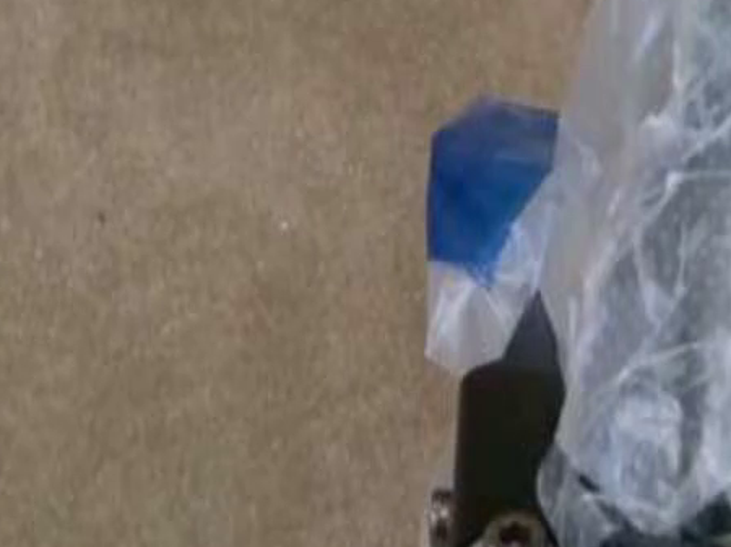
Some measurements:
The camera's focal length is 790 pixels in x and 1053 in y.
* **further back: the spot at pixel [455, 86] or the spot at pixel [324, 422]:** the spot at pixel [455, 86]
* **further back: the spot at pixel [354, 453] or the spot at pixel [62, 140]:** the spot at pixel [62, 140]
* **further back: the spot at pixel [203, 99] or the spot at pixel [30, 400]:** the spot at pixel [203, 99]
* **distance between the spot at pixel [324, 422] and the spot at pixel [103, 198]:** 19.1 centimeters
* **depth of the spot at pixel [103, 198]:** 56.9 centimeters
